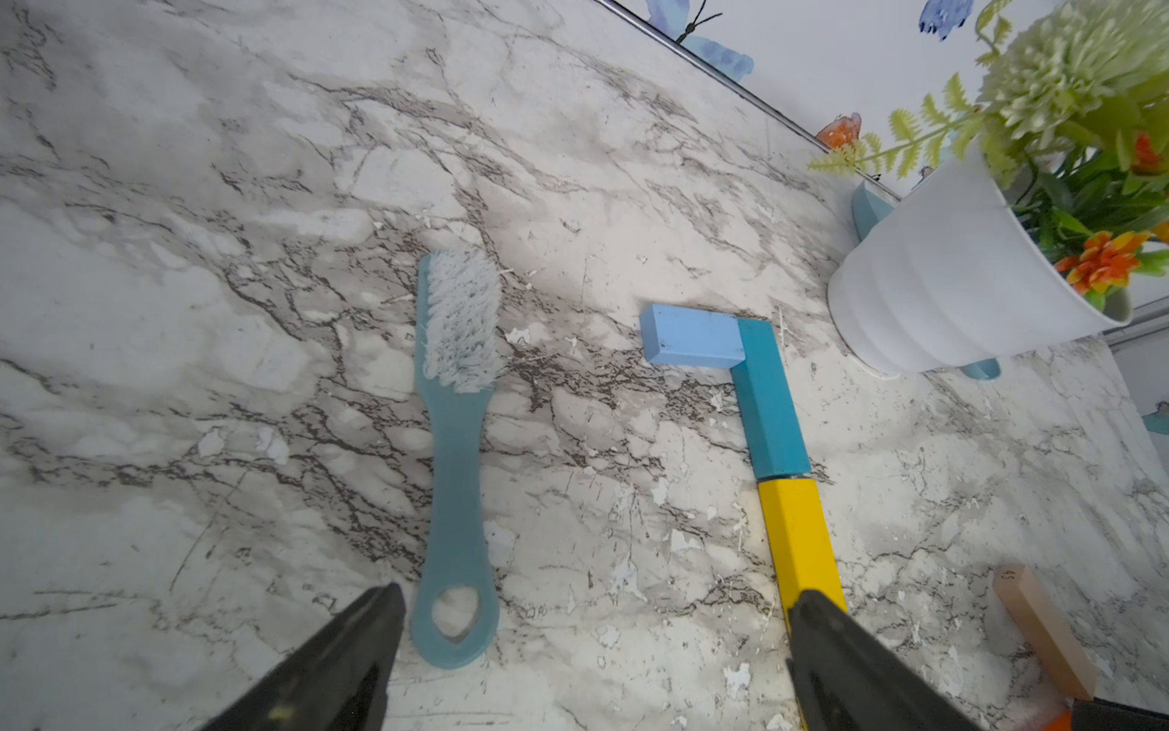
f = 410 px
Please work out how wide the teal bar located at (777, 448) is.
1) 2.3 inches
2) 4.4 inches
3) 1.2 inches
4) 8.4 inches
3)
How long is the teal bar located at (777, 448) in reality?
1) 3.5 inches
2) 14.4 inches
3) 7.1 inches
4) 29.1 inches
1)
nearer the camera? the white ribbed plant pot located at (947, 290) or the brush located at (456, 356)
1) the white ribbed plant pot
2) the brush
2)
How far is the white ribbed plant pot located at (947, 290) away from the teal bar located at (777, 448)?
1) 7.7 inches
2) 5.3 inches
2)
